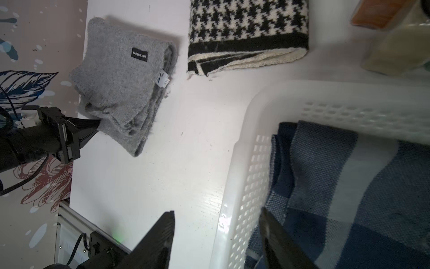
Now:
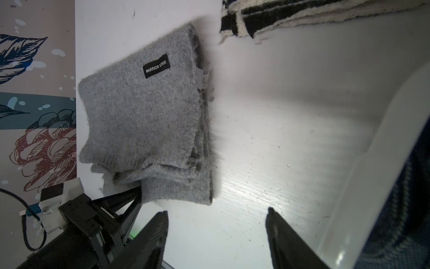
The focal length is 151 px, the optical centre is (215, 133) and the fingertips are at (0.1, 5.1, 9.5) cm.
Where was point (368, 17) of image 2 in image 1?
[271, 65]
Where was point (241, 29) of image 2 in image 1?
[200, 70]
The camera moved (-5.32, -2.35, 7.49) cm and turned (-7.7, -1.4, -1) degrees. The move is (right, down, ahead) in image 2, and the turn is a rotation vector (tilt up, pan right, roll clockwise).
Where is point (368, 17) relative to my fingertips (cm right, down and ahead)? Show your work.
Match in image 1: (271, 65)
Lens distortion: small
With the camera's turn undone = (271, 65) rotated by (7.7, 1.4, 1) degrees = (281, 39)
Parallax in x = 281 - 368 = -87 px
Pixels from centre = 281 - 215 = 66 px
Depth = (focal length · move right - pixels from centre · move ahead) / parallax = (151 · (-5.32) - 66 · 7.49) / (-87) = (-803.32 - 494.34) / (-87) = -1297.66 / (-87) = 14.9 cm
Right of the camera ≈ 15.3 cm
Down from the camera ≈ -10.8 cm
From the fingertips = (right, down, depth) - fingertips = (15.3, -10.8, 14.9) - (0.1, 5.1, 9.5) = (15.2, -15.9, 5.4) cm
Between the fingers? no
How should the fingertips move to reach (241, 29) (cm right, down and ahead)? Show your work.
Match in image 1: (200, 70)
Lens distortion: small
With the camera's turn undone = (200, 70) rotated by (7.7, 1.4, 1) degrees = (204, 45)
Parallax in x = 204 - 241 = -37 px
Pixels from centre = 204 - 215 = -11 px
Depth = (focal length · move right - pixels from centre · move ahead) / parallax = (151 · (-5.32) - (-11) · 7.49) / (-37) = (-803.32 - (-82.39)) / (-37) = -720.93 / (-37) = 19.5 cm
Right of the camera ≈ 3.5 cm
Down from the camera ≈ -12.5 cm
From the fingertips = (right, down, depth) - fingertips = (3.5, -12.5, 19.5) - (0.1, 5.1, 9.5) = (3.4, -17.6, 10.0) cm
Between the fingers? no
